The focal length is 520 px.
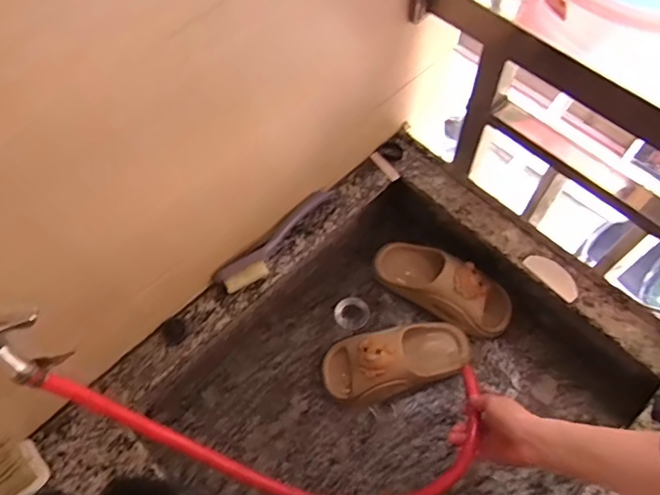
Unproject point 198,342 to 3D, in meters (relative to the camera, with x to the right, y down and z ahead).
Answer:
(-0.185, 0.133, 0.734)

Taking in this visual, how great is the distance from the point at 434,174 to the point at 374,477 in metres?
0.479

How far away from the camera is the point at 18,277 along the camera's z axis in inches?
19.63

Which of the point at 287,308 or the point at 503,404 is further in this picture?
the point at 287,308

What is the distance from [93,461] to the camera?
666mm

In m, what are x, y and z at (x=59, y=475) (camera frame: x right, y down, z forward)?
(-0.339, 0.286, 0.655)

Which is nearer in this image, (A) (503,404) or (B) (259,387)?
(A) (503,404)

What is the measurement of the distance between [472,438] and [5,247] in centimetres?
57.3

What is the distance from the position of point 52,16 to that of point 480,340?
739 mm

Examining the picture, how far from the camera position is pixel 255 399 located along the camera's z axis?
0.844 metres

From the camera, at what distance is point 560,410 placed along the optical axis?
0.827 meters

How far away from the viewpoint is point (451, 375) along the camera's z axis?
2.679ft

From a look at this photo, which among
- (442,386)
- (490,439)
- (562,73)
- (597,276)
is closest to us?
(562,73)

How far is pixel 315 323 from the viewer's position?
90.4 centimetres

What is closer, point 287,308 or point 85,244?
point 85,244

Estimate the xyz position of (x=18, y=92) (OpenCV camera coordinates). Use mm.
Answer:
(-271, -135, 455)

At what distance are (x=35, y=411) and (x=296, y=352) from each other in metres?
0.386

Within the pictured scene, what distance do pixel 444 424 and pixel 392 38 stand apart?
59.4 centimetres

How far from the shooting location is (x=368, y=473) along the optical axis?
79.1 centimetres

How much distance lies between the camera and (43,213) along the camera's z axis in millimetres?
496

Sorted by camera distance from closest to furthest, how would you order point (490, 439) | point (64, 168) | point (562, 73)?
1. point (64, 168)
2. point (562, 73)
3. point (490, 439)

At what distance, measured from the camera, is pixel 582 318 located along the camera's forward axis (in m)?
0.740

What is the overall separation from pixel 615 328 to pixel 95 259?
67.3cm
